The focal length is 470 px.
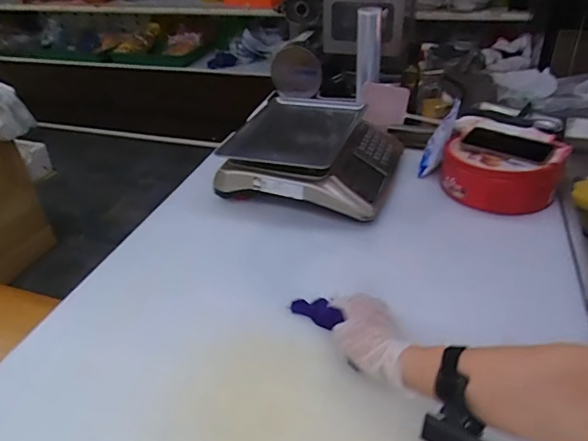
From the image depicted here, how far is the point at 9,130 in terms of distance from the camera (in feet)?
6.305

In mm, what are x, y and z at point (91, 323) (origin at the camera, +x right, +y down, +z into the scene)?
(-338, 171, 788)

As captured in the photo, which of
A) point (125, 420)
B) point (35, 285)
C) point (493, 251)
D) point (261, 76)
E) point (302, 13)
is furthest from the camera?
point (261, 76)

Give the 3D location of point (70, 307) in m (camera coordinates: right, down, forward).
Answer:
(-0.376, 0.147, 0.797)

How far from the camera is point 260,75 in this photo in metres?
2.557

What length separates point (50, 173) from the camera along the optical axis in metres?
2.278

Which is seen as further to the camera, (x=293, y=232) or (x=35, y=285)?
(x=35, y=285)

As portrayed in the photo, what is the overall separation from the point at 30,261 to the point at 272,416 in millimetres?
1851

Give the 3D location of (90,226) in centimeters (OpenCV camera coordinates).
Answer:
(-101.2, 3.2, 235.4)

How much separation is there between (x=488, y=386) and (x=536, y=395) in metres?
0.050

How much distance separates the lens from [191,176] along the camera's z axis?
3.168ft

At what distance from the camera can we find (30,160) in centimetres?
219.8

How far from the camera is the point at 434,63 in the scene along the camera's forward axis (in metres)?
2.488

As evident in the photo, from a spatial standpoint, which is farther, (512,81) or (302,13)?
(302,13)

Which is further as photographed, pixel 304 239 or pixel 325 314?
pixel 304 239

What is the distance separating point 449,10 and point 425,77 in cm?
134.2

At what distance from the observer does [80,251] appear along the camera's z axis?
2.269 metres

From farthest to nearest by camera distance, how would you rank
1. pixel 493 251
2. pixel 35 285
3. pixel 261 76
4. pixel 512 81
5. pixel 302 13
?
pixel 261 76
pixel 35 285
pixel 302 13
pixel 512 81
pixel 493 251

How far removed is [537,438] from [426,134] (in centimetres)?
85.8

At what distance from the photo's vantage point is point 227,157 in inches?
37.30

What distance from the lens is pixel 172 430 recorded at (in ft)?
2.165

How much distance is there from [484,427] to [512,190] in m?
0.545

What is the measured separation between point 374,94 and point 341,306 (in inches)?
28.02
